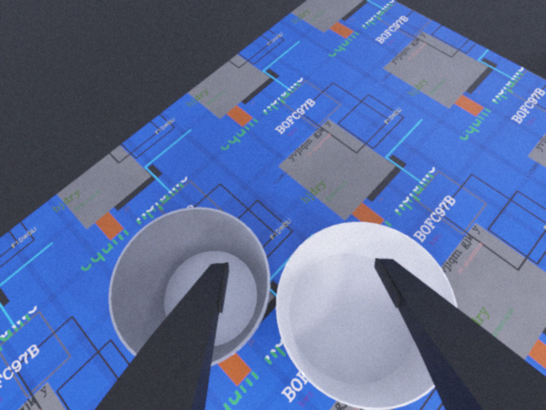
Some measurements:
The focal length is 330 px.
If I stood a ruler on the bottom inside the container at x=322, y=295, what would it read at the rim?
6.1 cm

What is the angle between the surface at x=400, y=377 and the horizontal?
78 degrees

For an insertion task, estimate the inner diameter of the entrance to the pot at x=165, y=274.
11.8 cm

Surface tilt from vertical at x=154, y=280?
16 degrees

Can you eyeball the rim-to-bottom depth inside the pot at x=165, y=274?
7.3 cm

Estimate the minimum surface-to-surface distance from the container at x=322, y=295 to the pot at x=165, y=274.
0.6 cm

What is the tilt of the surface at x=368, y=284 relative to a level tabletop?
0 degrees

